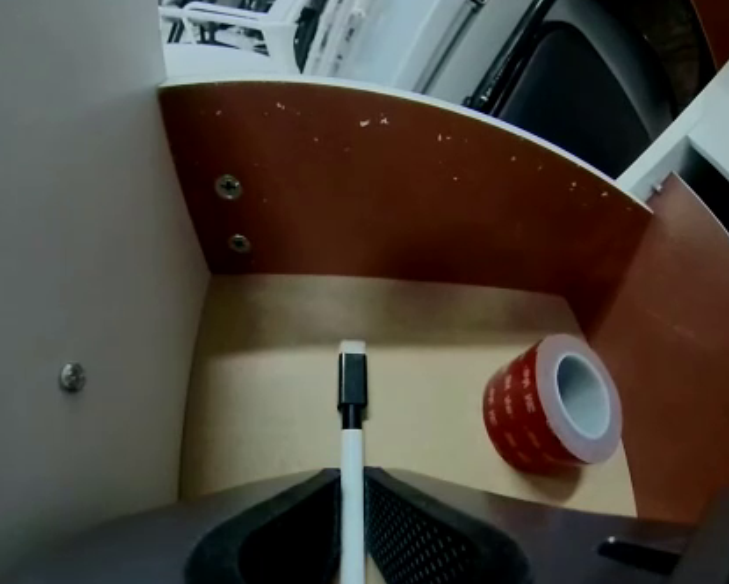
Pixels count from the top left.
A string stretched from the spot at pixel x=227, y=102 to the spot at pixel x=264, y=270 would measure 0.09 m.
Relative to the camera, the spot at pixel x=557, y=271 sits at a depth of 0.18 m.
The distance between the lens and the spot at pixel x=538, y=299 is 0.19 m.
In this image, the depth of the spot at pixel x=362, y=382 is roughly 0.13 m.
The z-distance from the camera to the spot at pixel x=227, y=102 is 0.08 m.
